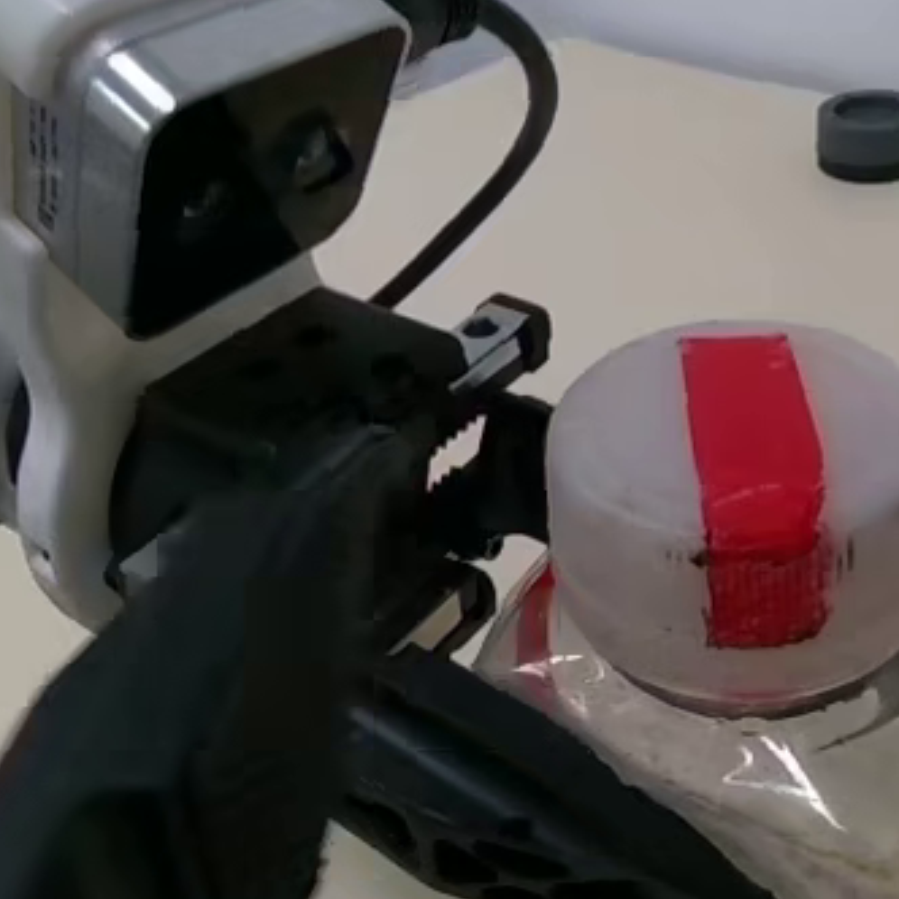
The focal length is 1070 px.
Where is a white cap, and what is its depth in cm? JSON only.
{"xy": [743, 469], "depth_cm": 10.3}
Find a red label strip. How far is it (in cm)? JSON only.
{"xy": [748, 412], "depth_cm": 11.0}
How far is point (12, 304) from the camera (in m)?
0.141
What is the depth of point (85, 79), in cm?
11.2
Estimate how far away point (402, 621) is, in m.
0.171
